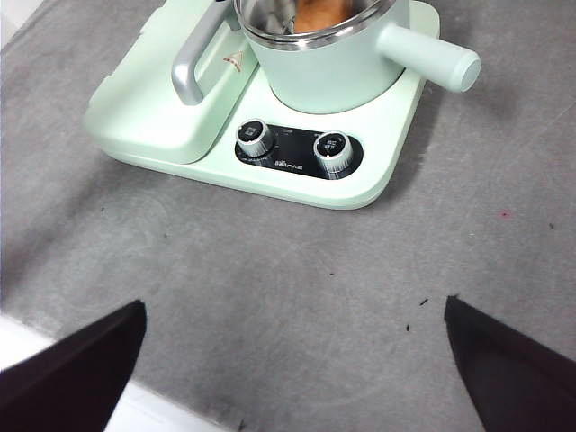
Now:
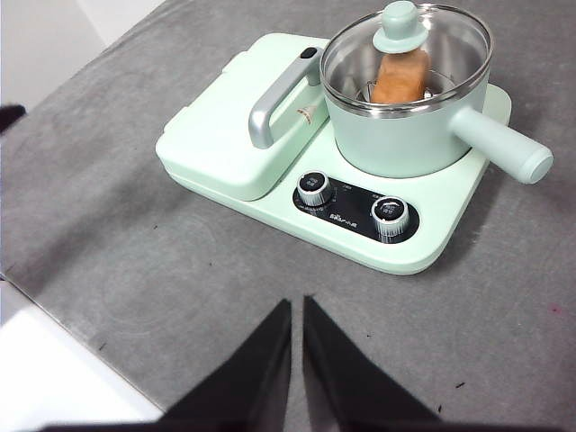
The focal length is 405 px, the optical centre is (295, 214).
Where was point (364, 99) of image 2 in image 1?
[289, 33]
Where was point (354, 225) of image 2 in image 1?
[300, 168]
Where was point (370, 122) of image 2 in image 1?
[297, 56]
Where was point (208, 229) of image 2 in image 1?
[157, 201]
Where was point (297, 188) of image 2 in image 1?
[237, 141]
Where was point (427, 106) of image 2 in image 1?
[351, 28]
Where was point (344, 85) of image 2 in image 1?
[268, 24]
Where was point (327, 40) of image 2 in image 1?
out of view
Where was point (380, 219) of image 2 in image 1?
[324, 156]
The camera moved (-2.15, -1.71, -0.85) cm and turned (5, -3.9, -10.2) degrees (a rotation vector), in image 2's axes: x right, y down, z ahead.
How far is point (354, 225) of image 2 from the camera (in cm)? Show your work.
In image 1: (300, 168)
Lens distortion: small
Without the rotation = (300, 168) rotated by (-5, 3.9, 10.2) degrees = (332, 207)
Parallax in x = 332 - 354 = -22 px
Pixels from centre = 332 - 295 = 37 px
Depth = (focal length * move right - pixels from centre * move ahead) / parallax = (405 * (-2.15) - 37 * (-0.85)) / (-22) = (-870.75 - (-31.45)) / (-22) = -839.3 / (-22) = 38.1 cm
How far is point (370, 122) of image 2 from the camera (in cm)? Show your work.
In image 1: (297, 56)
Lens distortion: small
Without the rotation = (297, 56) rotated by (-5, 3.9, 10.2) degrees = (348, 100)
Parallax in x = 348 - 370 = -22 px
Pixels from centre = 348 - 295 = 53 px
Depth = (focal length * move right - pixels from centre * move ahead) / parallax = (405 * (-2.15) - 53 * (-0.85)) / (-22) = (-870.75 - (-45.05)) / (-22) = -825.7 / (-22) = 37.5 cm
